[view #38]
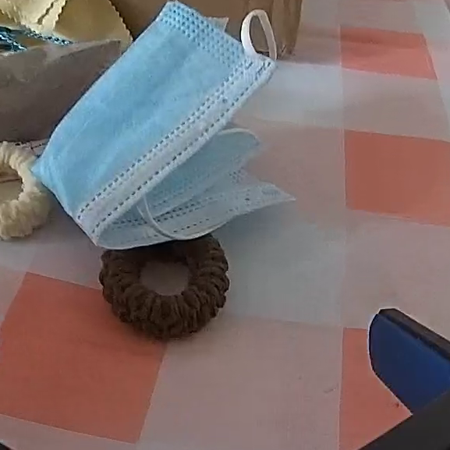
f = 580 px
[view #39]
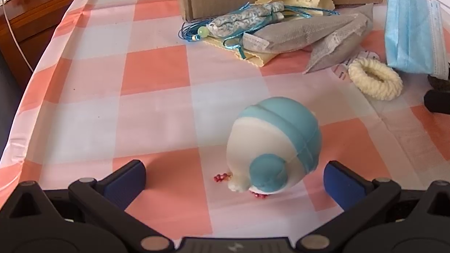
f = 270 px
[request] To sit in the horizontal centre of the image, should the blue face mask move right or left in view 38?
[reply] Right
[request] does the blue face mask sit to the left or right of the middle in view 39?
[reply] Right
